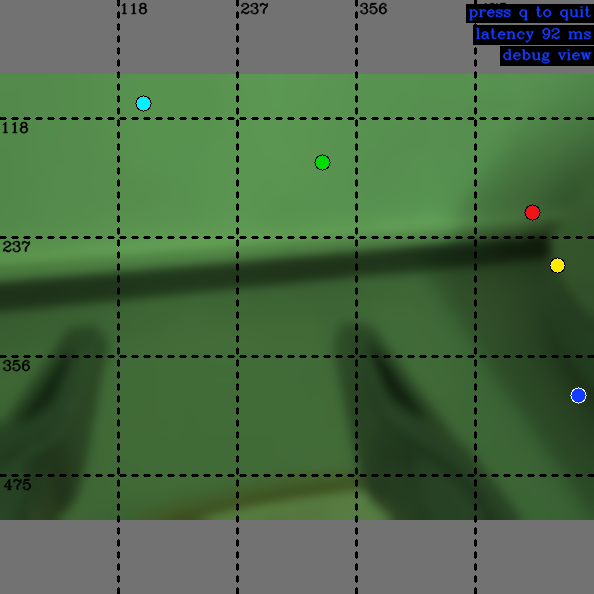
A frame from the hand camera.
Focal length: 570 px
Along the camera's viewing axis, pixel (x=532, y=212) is 71 centimeters out.
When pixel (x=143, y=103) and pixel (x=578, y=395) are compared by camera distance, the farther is pixel (x=578, y=395).
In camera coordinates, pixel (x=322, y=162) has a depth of 54 centimeters.
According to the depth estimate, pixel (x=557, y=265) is 58 centimeters from the camera.
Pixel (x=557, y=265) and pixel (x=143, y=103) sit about 41 centimeters from each other.
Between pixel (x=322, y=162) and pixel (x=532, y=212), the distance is 31 centimeters.
